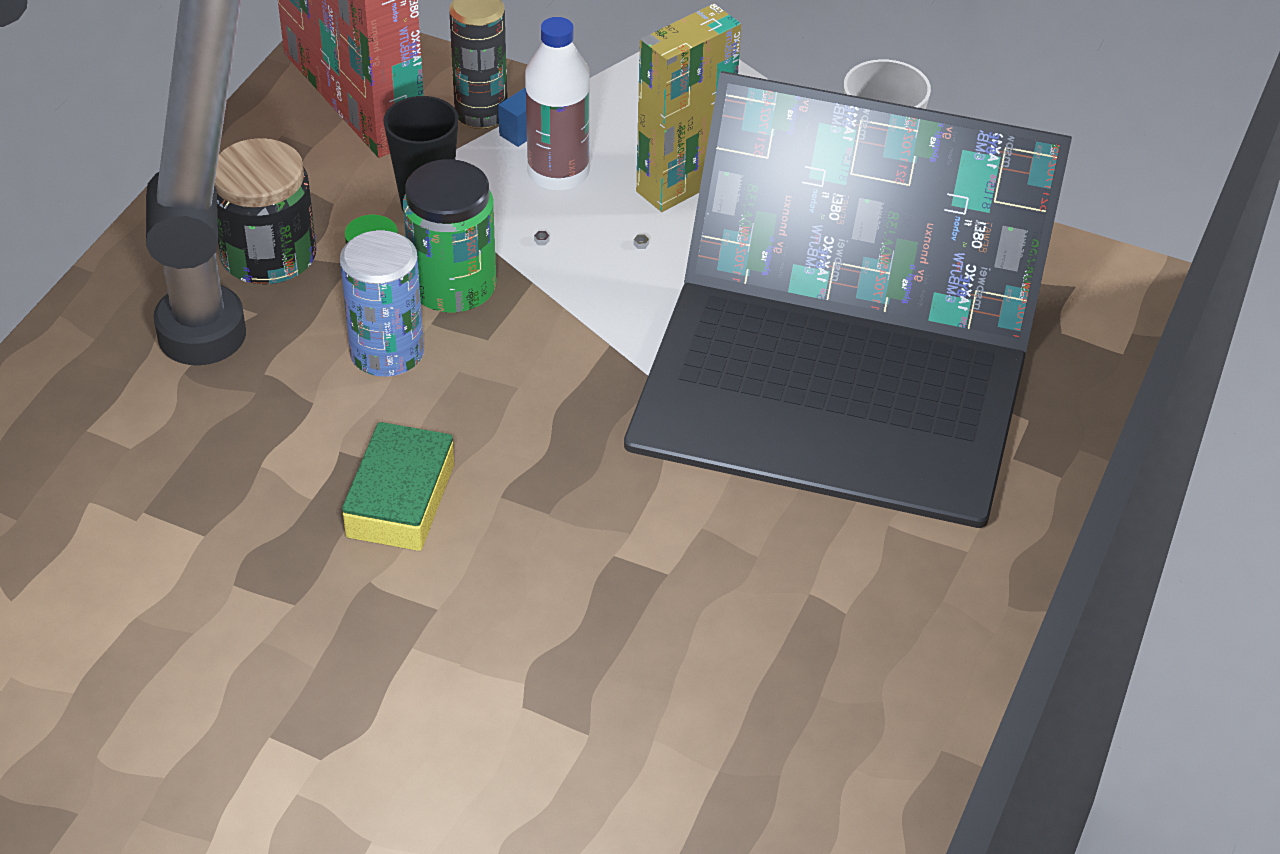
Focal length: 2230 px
From the camera, the surface at (x=437, y=26) is more distant than the can at (x=478, y=60) by 1.64 m.
The vector from the laptop at (x=855, y=299) to the sponge at (x=398, y=486) has a length of 0.46 m.
By my estimate, the sponge at (x=398, y=486) is 1.84 m from the camera.
